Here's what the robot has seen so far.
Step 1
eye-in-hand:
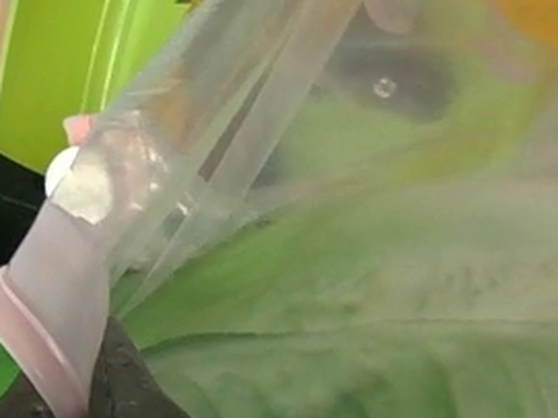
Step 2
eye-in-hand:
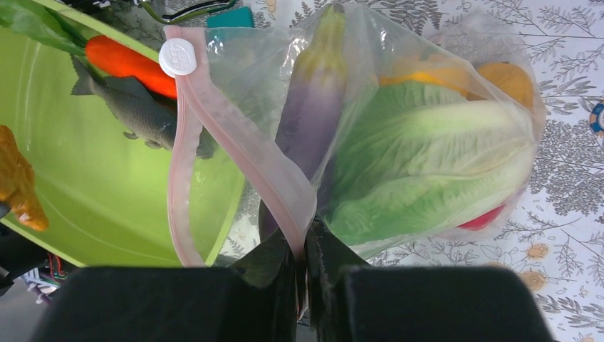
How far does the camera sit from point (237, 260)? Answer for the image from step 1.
17.8 centimeters
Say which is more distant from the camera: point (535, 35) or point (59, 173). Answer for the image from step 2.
point (59, 173)
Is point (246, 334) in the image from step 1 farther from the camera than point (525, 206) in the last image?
no
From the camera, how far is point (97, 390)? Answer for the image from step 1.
10.7 centimeters
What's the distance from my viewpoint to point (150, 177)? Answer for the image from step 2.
41.5 centimeters
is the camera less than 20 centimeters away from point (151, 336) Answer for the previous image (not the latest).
yes
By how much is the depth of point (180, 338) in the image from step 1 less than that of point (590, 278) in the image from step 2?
17.9 centimeters
